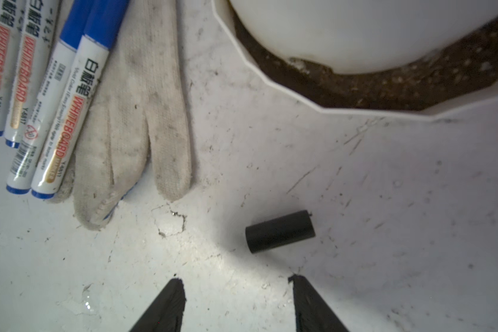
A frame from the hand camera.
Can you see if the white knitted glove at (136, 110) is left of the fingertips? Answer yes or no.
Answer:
Yes
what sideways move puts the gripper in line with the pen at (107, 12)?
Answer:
0.068 m to the left
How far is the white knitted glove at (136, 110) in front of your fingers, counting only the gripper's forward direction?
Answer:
0.064 m
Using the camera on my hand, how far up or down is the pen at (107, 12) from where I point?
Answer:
0.111 m up
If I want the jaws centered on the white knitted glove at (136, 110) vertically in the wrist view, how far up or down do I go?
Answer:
0.064 m up
